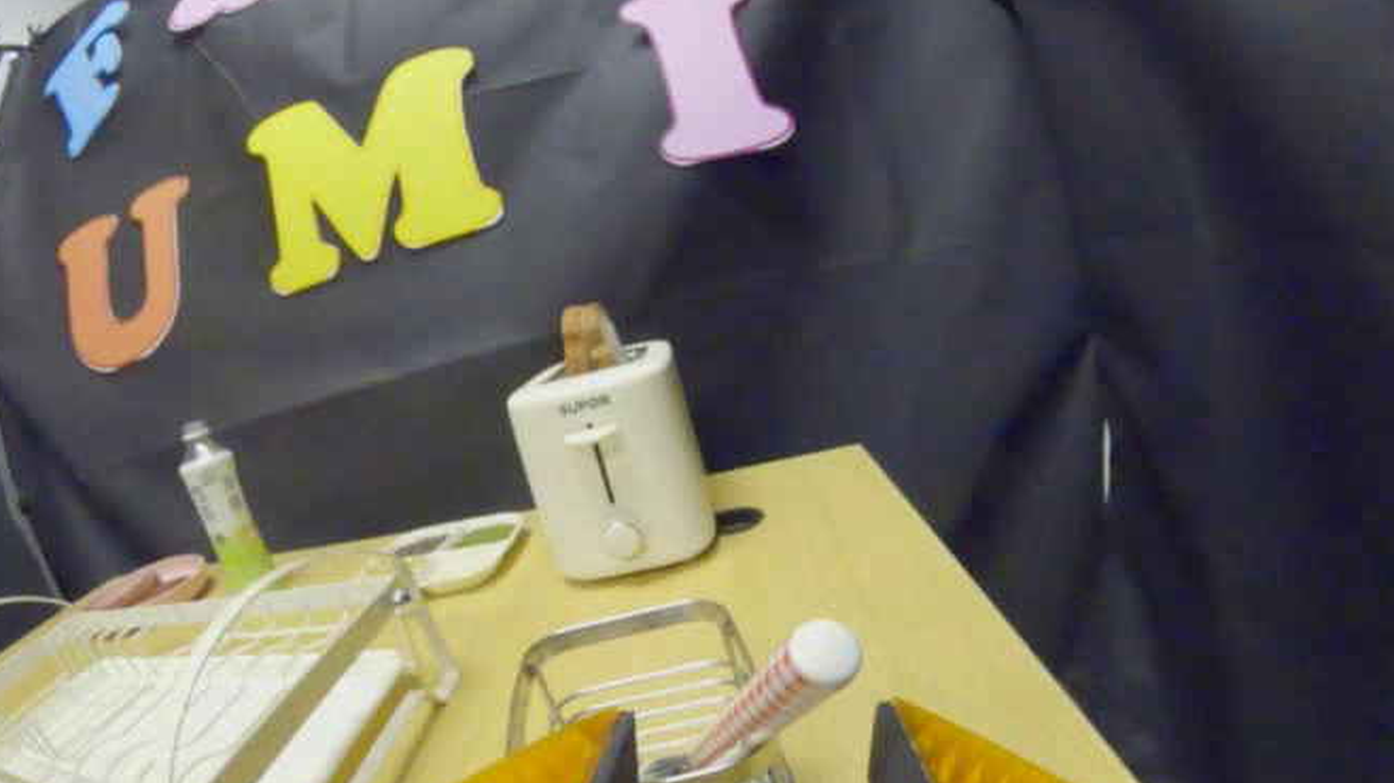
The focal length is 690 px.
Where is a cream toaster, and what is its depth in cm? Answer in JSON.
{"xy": [612, 461], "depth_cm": 47.1}
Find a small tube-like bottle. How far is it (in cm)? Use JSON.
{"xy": [219, 499], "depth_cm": 53.0}
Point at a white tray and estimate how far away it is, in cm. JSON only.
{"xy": [459, 548], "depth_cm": 61.2}
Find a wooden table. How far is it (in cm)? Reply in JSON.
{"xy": [862, 563], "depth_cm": 46.0}
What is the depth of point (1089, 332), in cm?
80.5
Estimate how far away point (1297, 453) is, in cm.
48.9
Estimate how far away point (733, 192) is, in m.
0.753
